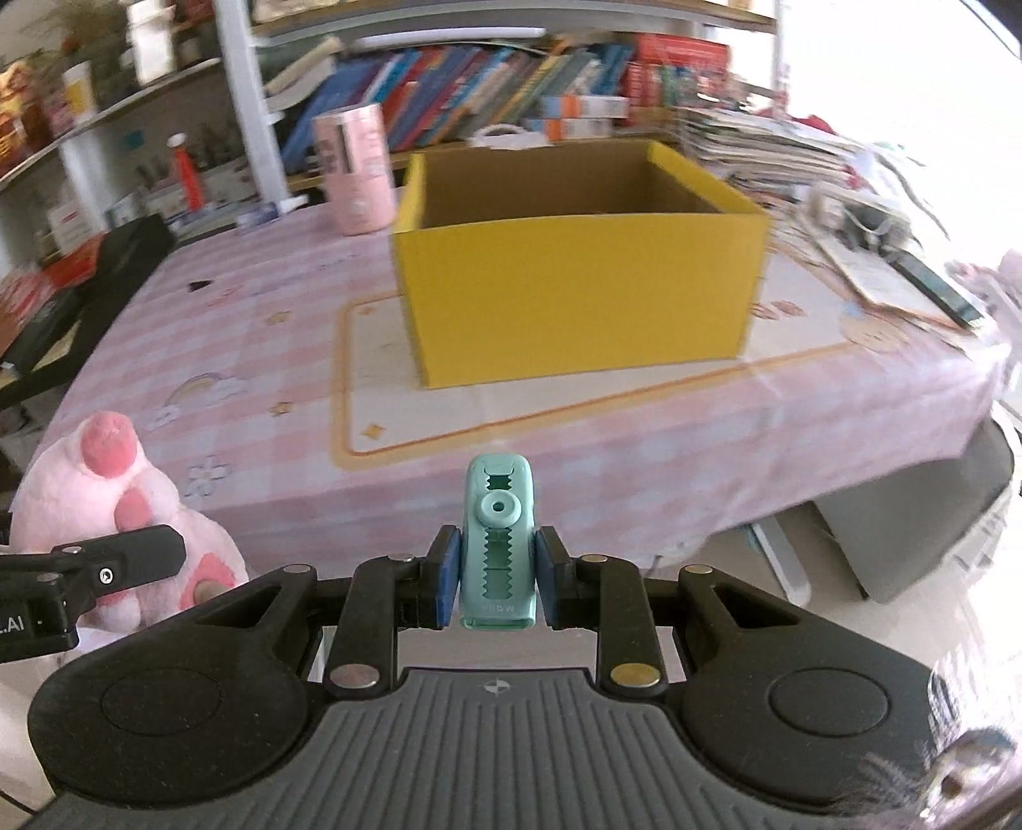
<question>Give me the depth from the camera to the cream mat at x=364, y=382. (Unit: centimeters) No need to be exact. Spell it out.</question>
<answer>Thirty-five centimetres</answer>
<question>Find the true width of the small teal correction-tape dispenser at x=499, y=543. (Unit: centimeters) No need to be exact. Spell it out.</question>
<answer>Two centimetres</answer>
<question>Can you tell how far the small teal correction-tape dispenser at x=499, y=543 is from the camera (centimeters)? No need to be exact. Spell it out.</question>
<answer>Thirteen centimetres</answer>
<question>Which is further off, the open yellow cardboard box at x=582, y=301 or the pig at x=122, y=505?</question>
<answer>The open yellow cardboard box</answer>
